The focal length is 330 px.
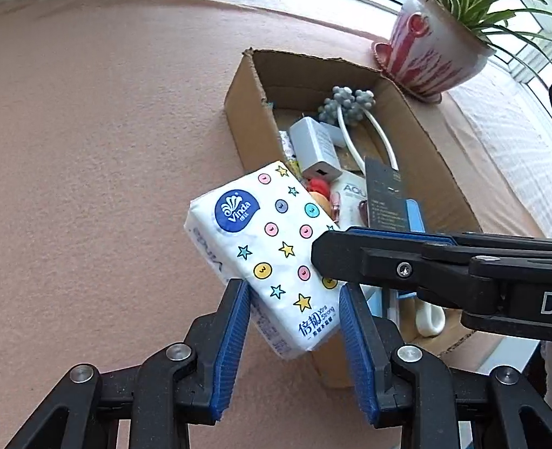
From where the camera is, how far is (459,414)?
0.062 metres

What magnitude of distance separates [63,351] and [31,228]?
80 millimetres

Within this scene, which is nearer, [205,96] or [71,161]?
[71,161]

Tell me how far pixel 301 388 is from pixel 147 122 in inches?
8.96

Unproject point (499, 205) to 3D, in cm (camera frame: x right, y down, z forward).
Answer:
(34.6, -2.4, 43.0)

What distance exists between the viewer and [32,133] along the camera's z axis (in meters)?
0.197

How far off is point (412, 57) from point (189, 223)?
1.422 feet

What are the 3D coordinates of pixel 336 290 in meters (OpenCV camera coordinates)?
(0.024, 0.026, 0.127)

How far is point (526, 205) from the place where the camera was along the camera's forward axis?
0.492 metres

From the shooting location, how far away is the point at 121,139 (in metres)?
0.229

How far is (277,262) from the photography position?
0.123m

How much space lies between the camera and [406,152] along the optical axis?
30.9 centimetres

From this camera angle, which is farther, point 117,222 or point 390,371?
point 117,222

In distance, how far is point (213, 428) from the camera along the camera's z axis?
16.7 centimetres

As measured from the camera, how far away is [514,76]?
1.195m

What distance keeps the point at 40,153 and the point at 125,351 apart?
15.2 cm

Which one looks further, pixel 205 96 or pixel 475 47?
pixel 475 47

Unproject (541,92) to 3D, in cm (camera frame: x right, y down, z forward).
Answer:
(132.6, -64.2, 116.7)

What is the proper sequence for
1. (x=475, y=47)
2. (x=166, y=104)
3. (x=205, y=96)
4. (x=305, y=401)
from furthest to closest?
1. (x=475, y=47)
2. (x=205, y=96)
3. (x=166, y=104)
4. (x=305, y=401)

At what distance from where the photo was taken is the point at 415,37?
38.2 cm

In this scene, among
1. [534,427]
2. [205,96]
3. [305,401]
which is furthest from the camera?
[205,96]

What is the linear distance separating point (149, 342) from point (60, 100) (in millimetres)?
202

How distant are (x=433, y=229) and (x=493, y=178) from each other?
285 mm
